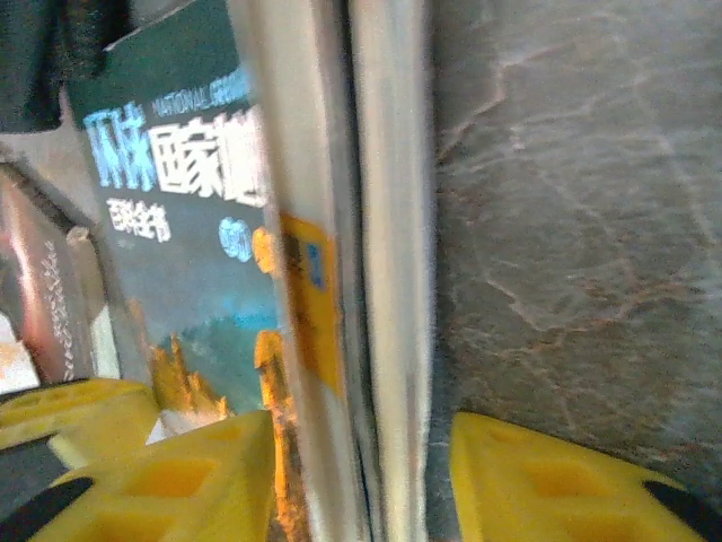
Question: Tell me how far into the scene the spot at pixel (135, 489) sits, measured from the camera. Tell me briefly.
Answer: Approximately 0.066 m.

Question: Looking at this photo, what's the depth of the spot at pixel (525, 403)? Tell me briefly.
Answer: 0.079 m, roughly.

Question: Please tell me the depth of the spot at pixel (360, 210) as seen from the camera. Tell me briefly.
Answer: Roughly 0.081 m.

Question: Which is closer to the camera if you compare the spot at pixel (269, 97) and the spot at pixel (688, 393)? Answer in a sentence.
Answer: The closer one is the spot at pixel (688, 393).

